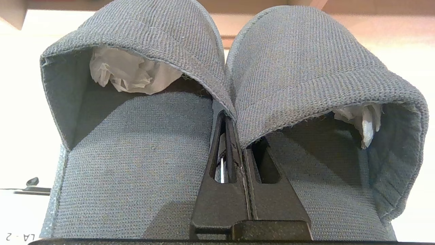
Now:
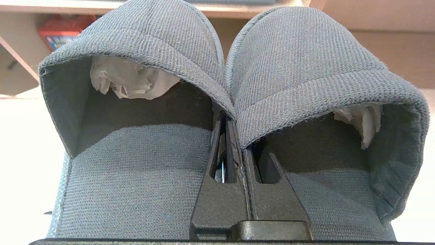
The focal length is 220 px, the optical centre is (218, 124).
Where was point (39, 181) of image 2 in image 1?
[19, 136]
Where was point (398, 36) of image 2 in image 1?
out of view
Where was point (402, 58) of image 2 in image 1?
out of view
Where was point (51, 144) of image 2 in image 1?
[22, 92]
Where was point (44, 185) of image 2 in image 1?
[26, 140]
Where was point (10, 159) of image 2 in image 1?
out of view
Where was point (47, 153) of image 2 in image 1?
[21, 104]
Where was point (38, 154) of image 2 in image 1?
[10, 105]
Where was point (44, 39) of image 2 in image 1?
out of view
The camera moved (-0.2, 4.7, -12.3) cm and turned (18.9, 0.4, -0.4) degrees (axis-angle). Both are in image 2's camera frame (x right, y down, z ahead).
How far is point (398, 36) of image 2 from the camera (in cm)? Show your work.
Same point in image 1: out of view, so can't triangulate
Estimated depth: about 94.2 cm
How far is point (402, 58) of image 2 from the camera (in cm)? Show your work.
Same point in image 1: out of view, so can't triangulate
Estimated depth: about 89.3 cm
